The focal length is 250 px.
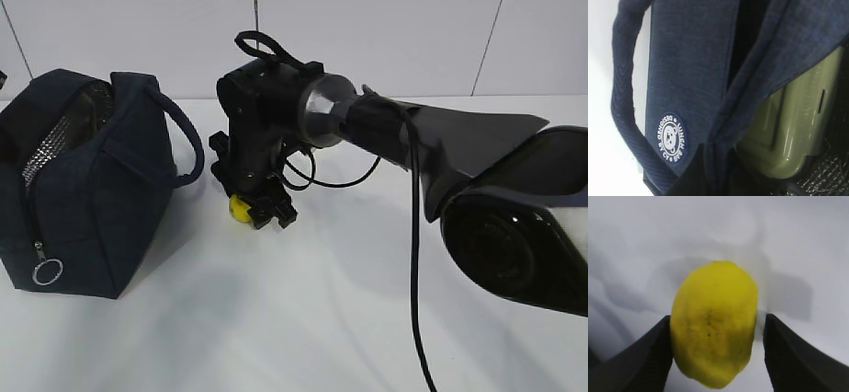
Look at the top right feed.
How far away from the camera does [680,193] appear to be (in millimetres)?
77

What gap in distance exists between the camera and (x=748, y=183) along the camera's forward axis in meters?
0.083

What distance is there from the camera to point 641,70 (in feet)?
0.796

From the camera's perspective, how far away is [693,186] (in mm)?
81

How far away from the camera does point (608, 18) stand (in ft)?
0.723

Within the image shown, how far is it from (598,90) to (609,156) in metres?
0.069

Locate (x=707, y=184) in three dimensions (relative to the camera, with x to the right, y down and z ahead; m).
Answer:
(-0.004, 0.029, 0.083)

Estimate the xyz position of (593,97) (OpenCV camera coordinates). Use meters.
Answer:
(-0.116, 0.000, 0.229)

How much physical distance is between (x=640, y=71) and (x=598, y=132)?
7.2cm

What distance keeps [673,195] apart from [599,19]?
0.196 m

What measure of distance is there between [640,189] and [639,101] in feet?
0.324

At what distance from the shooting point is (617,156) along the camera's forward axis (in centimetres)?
25.0

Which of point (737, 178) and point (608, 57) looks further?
point (608, 57)

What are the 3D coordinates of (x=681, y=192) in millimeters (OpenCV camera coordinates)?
(-12, 29, 77)

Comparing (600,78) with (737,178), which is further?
(600,78)

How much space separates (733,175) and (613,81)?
0.181 meters

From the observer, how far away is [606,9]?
0.218 m

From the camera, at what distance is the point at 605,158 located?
0.806 feet

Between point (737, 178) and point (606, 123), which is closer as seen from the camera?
point (737, 178)

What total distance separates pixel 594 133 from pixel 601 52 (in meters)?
0.077

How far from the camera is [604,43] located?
8.80 inches
